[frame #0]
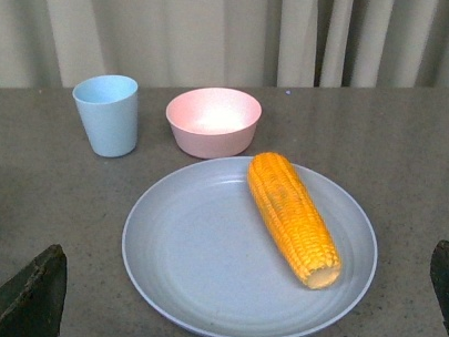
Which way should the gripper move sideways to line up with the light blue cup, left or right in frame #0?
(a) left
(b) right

a

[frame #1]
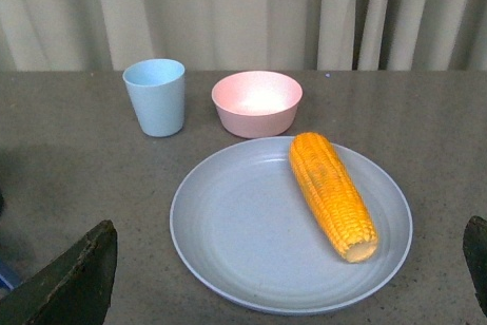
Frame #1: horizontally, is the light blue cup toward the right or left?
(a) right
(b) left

b

